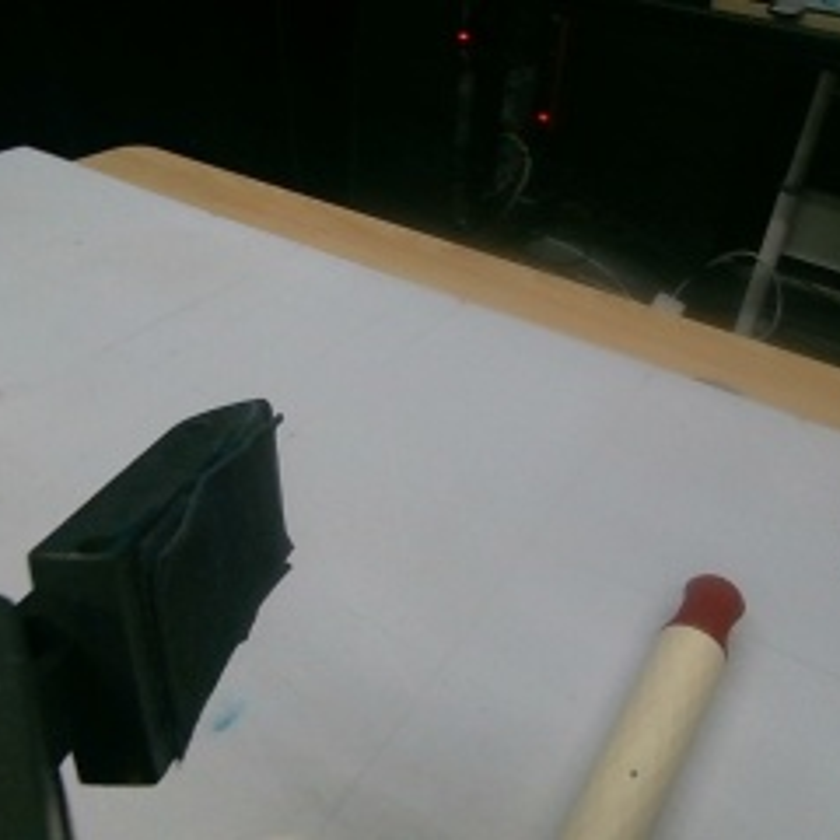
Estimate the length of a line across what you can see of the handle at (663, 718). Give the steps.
Actual size ≈ 2.1 cm
Endpoints: (628, 701), (694, 733)
Size in pixels = √((694 − 628)² + (733 − 701)²) = 73 px
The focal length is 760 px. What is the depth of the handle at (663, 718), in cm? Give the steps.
Distance = focal length × actual size ÷ size in pixels = 760 × 2.1 ÷ 73 = 21.9 cm
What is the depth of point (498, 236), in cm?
198.6
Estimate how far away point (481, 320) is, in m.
0.438
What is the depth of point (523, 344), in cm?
41.9
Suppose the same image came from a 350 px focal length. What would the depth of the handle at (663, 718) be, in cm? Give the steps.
Distance = focal length × actual size ÷ size in pixels = 350 × 2.1 ÷ 73 = 10.1 cm
